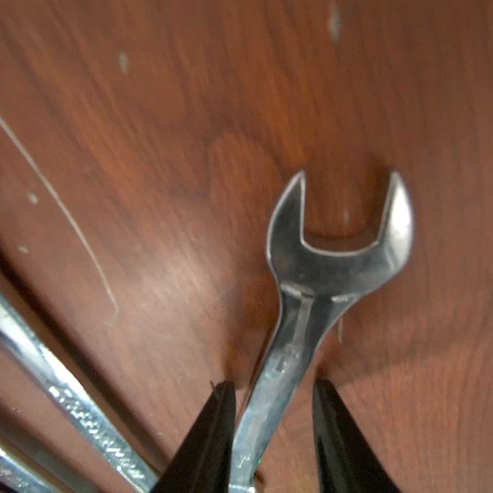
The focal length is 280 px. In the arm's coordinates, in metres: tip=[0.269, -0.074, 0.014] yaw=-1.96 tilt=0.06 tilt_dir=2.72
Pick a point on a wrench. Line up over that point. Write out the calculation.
Wrench: at (332, 271)
Where the gripper would land: (280, 401)
Gap right in the image ≈ 0.012 m
Gap up in the image ≈ 0.052 m
Image right, in the arm's axes = (cos(yaw), sin(yaw)) = (cos(-1.96), sin(-1.96)) = (-0.379, -0.925)
Image up, in the arm's axes = (-sin(yaw), cos(yaw)) = (0.925, -0.379)
Move = gap right × image right + gap up × image up = 0.012 × (-0.379, -0.925) + 0.052 × (0.925, -0.379) = (0.044, -0.031) m
New position = tip + move = (0.269, -0.074) + (0.044, -0.031) = (0.313, -0.105) m
Length of the move = √(0.044² + (-0.031)²) = 0.054 m
Lined up before the move (within 0.02 m)? 0.054 ≥ 0.02, so no
